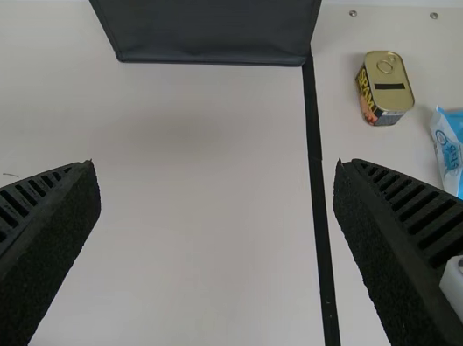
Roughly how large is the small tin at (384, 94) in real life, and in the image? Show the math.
Physical span ≈ 10.8 cm
Opposite edges: (372, 52), (393, 123)
Span in the image = √((393 - 372)² + (123 - 52)²) = 74 px
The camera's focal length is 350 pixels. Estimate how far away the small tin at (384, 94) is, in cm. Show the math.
Distance from the camera = focal length · physical span / span in the image = 350 · 10.8 / 74 = 51.1 cm
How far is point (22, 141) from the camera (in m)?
0.480
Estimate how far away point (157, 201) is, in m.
0.446
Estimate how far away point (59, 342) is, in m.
0.376
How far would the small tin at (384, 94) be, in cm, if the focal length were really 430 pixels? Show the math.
Distance from the camera = focal length · physical span / span in the image = 430 · 10.8 / 74 = 62.8 cm
